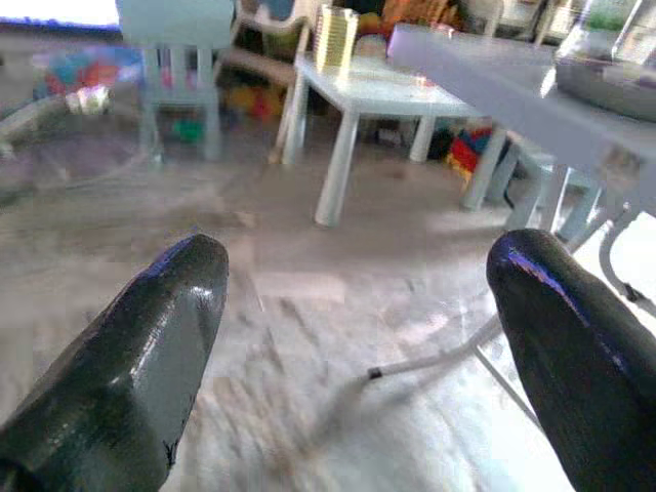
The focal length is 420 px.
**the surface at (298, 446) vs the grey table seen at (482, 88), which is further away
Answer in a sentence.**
In this photo, of the surface at (298, 446) and the grey table seen at (482, 88), the more distant one is the surface at (298, 446).

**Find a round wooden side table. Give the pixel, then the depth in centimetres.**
I don't see a round wooden side table.

